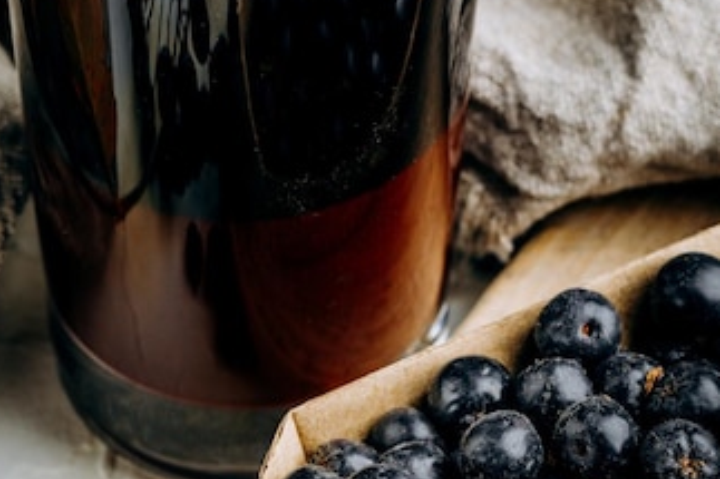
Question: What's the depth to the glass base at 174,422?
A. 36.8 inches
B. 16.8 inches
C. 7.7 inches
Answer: B

